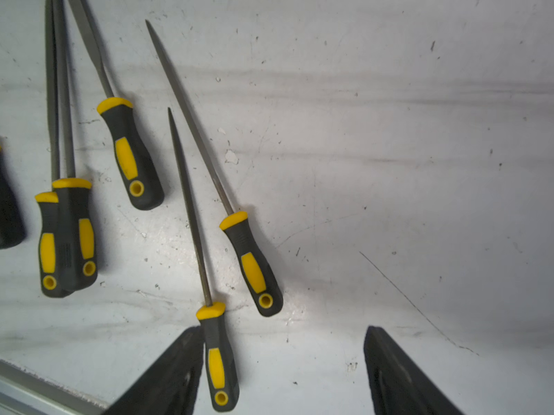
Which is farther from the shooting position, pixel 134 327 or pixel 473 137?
pixel 134 327

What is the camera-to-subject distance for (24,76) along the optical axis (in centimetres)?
14.9

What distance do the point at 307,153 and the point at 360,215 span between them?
0.156ft

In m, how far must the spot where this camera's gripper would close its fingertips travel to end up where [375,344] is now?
0.034

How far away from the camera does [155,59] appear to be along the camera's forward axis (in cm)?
14.2

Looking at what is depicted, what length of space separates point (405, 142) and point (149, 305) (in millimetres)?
188

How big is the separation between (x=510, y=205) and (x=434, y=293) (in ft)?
0.218

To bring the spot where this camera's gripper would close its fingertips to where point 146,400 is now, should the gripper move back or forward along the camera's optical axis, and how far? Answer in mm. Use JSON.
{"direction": "back", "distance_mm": 34}

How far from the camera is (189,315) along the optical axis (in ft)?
0.509

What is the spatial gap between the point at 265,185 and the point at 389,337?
96 millimetres

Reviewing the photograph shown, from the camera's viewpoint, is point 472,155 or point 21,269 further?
point 21,269

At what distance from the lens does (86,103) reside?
0.148 m

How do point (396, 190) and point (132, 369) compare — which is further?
point (132, 369)

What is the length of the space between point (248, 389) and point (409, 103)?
197 millimetres

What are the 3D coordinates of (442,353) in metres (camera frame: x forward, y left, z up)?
(0.144, -0.107, -0.087)

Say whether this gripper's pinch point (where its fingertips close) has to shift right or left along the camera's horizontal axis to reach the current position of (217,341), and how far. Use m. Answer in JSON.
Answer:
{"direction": "left", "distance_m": 0.040}

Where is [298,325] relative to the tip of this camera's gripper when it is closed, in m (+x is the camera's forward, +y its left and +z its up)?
(0.055, -0.010, -0.021)

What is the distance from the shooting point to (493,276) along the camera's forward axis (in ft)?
0.451

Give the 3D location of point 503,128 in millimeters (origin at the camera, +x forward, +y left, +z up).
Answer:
(129, -132, 43)

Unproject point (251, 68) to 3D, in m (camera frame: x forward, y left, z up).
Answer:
(0.138, 0.014, 0.076)

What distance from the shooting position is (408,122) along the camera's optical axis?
0.437ft

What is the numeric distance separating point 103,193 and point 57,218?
26 millimetres

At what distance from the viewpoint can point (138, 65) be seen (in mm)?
143

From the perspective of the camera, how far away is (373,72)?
0.434 ft

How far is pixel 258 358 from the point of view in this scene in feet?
0.506
